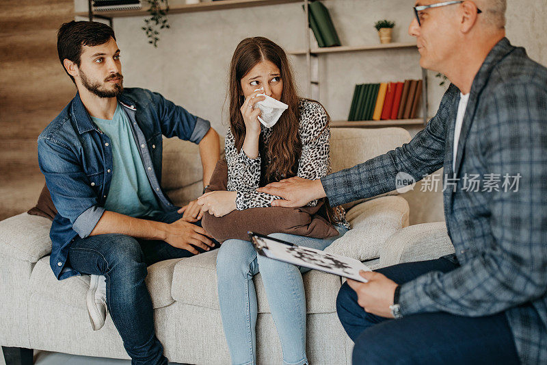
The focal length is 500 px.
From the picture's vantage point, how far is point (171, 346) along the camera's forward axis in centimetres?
190

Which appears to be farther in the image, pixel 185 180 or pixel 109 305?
pixel 185 180

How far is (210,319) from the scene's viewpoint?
1.85 meters

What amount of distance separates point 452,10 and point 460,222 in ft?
1.51

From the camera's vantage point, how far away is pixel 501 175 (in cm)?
94

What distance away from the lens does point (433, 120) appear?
1.42 meters

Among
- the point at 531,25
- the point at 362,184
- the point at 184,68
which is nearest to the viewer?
the point at 362,184

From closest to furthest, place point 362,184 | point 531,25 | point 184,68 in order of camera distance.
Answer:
point 362,184
point 531,25
point 184,68

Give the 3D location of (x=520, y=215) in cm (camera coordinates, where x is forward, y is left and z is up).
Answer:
(92, -45, -6)

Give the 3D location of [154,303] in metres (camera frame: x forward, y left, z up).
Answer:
(1.87, 0.44, -0.45)

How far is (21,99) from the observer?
3859 mm

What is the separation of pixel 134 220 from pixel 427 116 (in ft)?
6.57

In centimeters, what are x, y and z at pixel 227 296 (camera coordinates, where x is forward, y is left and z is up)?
(167, 15, -38)

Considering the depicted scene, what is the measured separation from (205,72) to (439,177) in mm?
1768

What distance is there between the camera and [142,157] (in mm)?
2217

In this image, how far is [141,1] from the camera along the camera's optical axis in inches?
132

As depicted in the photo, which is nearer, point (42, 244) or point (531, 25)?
point (42, 244)

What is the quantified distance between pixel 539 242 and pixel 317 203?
2.96 feet

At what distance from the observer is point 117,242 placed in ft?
6.07

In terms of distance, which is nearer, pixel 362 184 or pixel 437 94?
pixel 362 184

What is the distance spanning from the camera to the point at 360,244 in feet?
5.66

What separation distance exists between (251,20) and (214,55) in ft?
1.18

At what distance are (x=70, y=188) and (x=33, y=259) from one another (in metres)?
0.34
